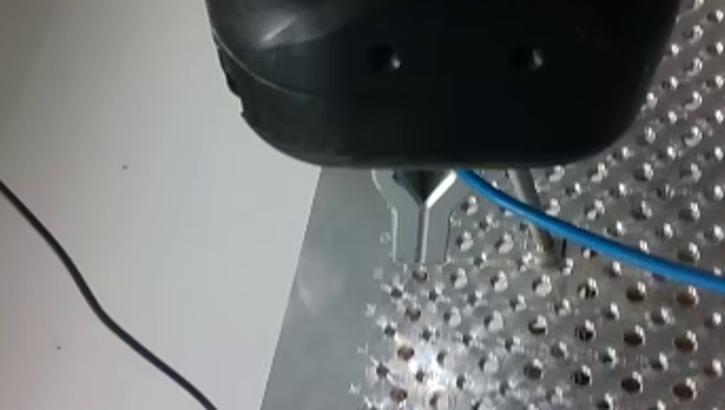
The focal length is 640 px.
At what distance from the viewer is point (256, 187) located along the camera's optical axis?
1359mm

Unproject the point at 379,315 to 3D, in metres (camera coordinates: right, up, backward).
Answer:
(0.009, -0.056, -0.323)

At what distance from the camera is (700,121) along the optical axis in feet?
0.992

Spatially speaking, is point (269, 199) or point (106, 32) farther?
point (106, 32)

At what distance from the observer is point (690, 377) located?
26.1cm

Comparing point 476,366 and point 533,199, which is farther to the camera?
point 476,366

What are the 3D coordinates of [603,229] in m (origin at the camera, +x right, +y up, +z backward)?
(0.112, -0.011, -0.298)

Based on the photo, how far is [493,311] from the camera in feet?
0.990

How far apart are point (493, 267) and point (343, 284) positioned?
7.9cm

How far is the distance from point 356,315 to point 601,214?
0.129 meters

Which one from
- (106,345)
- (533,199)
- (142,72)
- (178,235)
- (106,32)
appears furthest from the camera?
(106,32)

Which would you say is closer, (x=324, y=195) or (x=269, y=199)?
(x=324, y=195)

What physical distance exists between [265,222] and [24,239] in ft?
1.926

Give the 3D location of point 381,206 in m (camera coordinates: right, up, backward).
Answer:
(0.010, -0.001, -0.348)

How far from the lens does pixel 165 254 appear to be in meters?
1.358

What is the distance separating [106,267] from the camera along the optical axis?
1392 mm

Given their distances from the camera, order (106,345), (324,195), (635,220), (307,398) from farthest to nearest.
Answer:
1. (106,345)
2. (324,195)
3. (307,398)
4. (635,220)

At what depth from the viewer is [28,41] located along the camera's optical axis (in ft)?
6.096

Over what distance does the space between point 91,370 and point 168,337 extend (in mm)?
150

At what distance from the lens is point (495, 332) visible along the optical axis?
0.975 feet

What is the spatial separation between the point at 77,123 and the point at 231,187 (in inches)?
20.83

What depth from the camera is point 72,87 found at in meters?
1.697

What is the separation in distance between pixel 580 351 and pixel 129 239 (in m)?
1.273
